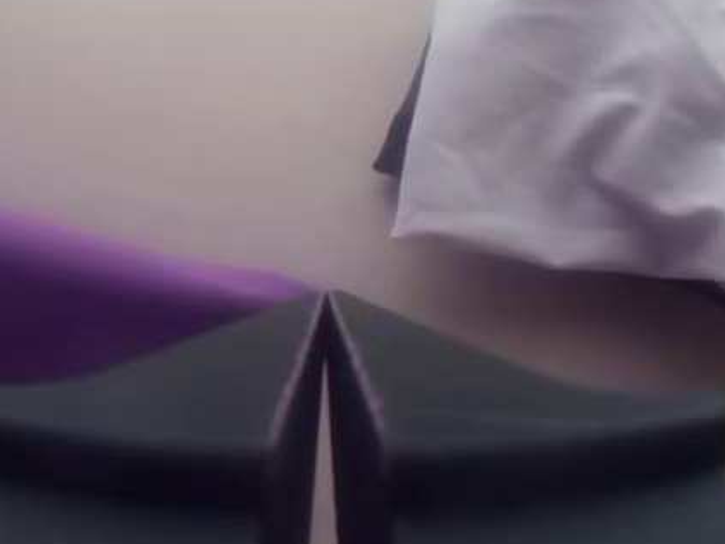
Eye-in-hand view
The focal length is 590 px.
pixel (16, 204) camera distance - 0.36 m
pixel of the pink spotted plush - not in frame
pixel (402, 305) depth (from camera) - 0.27 m
pixel of the pale cloth - (691, 102)
